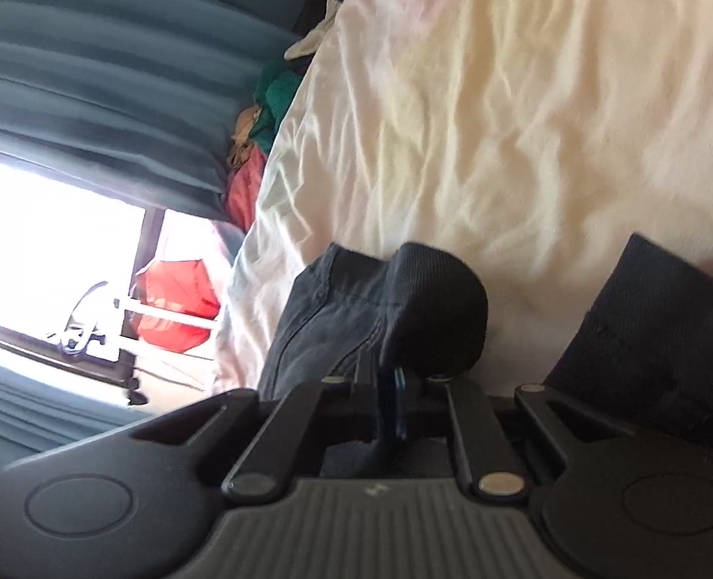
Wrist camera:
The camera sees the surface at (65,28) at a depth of 115 centimetres.
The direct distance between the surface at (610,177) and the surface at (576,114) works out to 4 centimetres.
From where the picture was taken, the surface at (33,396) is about 159 centimetres away.
